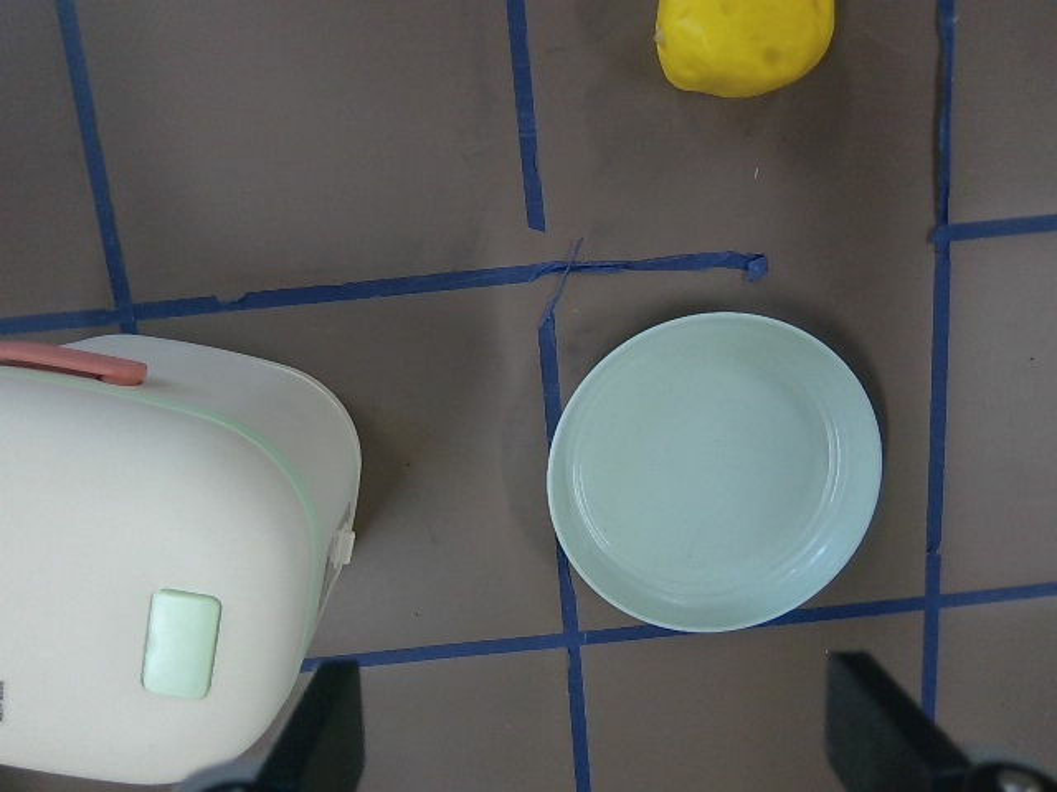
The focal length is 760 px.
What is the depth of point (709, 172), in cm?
44.0
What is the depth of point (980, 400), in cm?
47.5
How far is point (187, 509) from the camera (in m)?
0.286
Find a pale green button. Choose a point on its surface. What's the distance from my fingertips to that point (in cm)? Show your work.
Where the fingertips would meet: pixel (590, 677), depth ~ 16.0 cm
Pale green button: pixel (185, 619), depth ~ 29.1 cm
Ahead = object depth - fingertip depth = 29.1 - 16.0 = 13.1 cm
Right of the fingertips ~ -14.6 cm
Down from the fingertips ~ 2.8 cm
Straight-line distance = sqrt(ahead**2 + right**2 + down**2) = sqrt(13.1**2 + (-14.6)**2 + 2.8**2) = 19.8 cm
